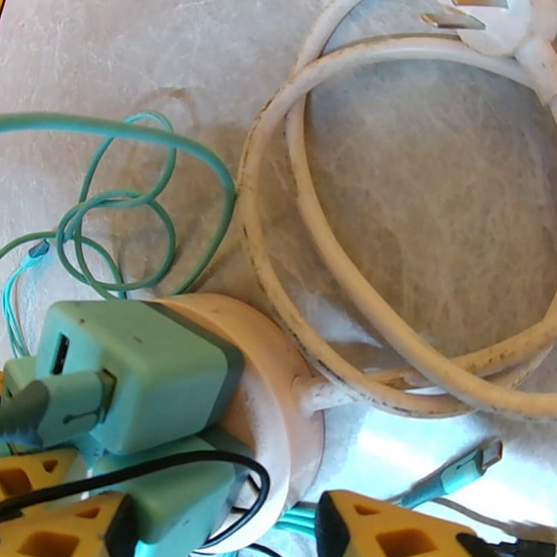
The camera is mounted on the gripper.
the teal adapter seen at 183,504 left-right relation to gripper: left
